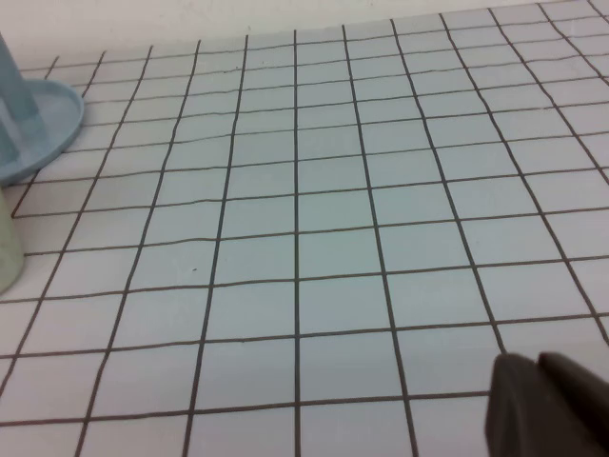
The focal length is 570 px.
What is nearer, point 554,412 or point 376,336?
point 554,412

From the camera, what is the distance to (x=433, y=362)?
26.5 centimetres

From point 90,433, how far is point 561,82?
0.404 meters

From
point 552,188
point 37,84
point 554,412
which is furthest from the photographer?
point 37,84

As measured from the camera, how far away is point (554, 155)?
0.375 meters

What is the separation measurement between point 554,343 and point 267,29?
0.405 m

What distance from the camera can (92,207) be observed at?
370mm

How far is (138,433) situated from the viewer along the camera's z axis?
0.249 m

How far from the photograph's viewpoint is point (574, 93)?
1.407ft

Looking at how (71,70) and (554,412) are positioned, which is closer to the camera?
(554,412)

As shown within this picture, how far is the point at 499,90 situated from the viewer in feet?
1.445

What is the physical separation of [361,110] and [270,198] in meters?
0.120

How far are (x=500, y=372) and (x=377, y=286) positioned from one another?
0.635 feet

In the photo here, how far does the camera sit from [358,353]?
0.271m

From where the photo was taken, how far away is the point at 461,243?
0.321 meters

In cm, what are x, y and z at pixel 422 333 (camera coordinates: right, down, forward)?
(6.1, 4.7, 27.7)

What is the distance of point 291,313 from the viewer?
0.292 m

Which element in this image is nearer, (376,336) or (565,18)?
(376,336)

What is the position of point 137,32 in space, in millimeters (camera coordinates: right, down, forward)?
(-151, -192, 548)

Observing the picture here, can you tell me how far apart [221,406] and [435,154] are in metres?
0.223

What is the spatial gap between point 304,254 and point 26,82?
0.326 metres

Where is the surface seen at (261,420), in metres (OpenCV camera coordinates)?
(-0.015, 0.080, 0.249)

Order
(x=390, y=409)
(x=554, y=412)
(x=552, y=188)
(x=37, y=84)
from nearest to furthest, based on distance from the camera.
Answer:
1. (x=554, y=412)
2. (x=390, y=409)
3. (x=552, y=188)
4. (x=37, y=84)
